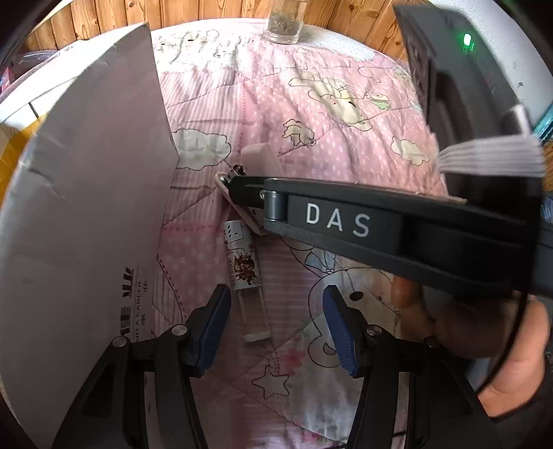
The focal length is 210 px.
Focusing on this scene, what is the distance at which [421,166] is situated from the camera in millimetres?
214

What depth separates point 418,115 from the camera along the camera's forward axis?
0.864ft

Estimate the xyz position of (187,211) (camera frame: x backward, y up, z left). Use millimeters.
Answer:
(-146, 16, 65)

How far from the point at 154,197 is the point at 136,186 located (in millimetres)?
28

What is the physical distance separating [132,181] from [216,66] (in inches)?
9.21

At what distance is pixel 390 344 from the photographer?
0.065 meters

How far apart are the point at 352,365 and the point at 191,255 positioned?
0.118 meters

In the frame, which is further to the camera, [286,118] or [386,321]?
[286,118]

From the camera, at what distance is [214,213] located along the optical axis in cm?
14.7

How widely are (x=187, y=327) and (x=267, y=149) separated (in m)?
0.111

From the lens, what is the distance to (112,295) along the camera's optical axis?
0.069m

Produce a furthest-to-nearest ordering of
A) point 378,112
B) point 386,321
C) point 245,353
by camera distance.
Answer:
1. point 378,112
2. point 386,321
3. point 245,353

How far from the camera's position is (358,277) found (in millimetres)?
154

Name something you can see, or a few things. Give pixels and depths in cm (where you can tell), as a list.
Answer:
- clear lighter (246, 276)
- glass jar (283, 20)
- pink quilt (328, 103): 21.5 cm

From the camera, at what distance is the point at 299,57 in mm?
252

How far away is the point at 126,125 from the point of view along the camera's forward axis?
0.222ft

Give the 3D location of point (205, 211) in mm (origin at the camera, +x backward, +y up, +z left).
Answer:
(-148, 17, 51)

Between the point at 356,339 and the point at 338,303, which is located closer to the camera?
the point at 356,339
